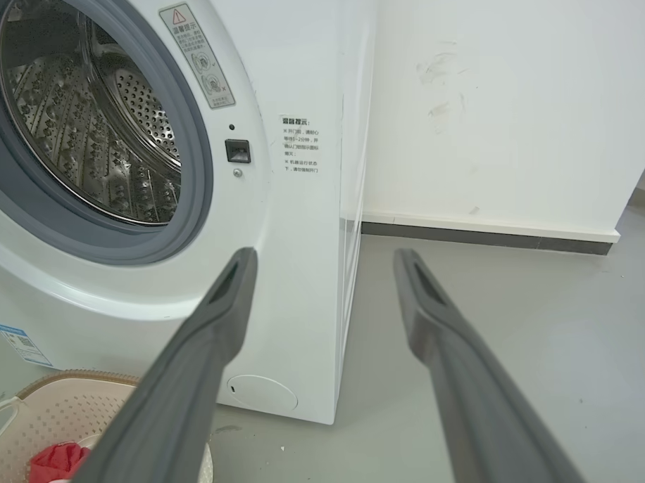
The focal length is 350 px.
Can you tell if the machine at (308,221) is closer to the camera than the clothes at (55,460)?
A) No
B) Yes
=> B
Identify whichever of point (398,182) and the basket at (41,417) lies farther from the camera.
A) the basket at (41,417)
B) point (398,182)
=> B
In terms of distance to the camera, which is greater: point (132,350) or point (5,344)?
A) point (5,344)
B) point (132,350)
=> A
Point (405,190) closer than point (341,225)?
A) No
B) Yes
=> A
Depth-wise, point (189,70) or point (644,448): which comes first?
A) point (644,448)
B) point (189,70)
=> B
I need the actual distance from the clothes at (55,460) to point (341,225), not the on-screen one.
A) 854mm
B) 567mm
=> B
Measure point (5,344) to the machine at (308,221), straight line.
A) 817mm
B) 1361mm
=> A
